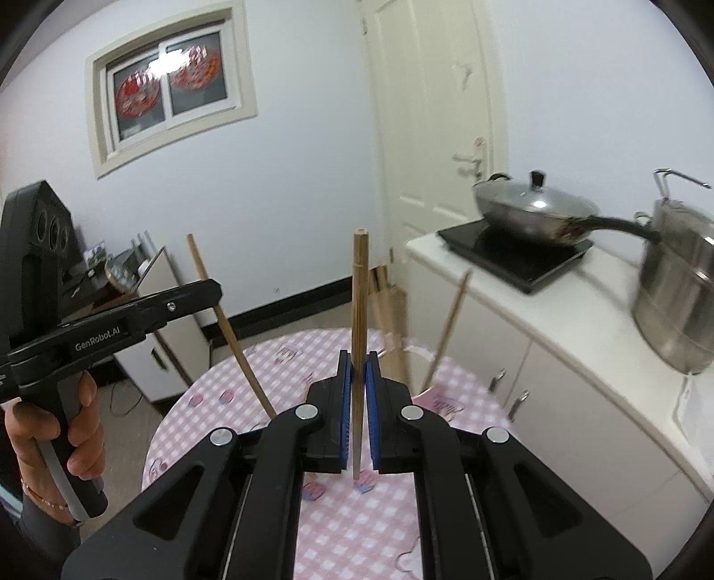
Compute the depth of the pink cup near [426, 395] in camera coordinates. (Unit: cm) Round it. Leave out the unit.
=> 27
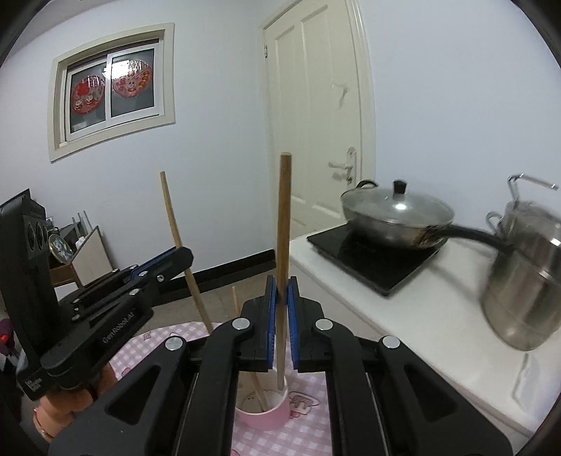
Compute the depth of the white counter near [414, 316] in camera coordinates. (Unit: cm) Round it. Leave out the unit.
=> 34
